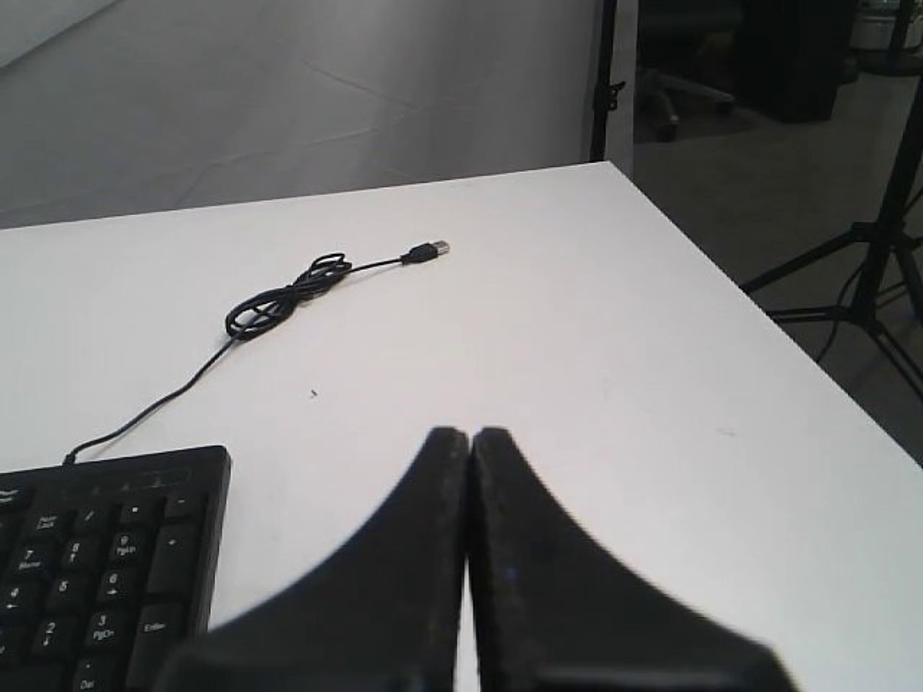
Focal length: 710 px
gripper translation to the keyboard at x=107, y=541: Left 0.139 m, then down 0.108 m, then forward 0.135 m.
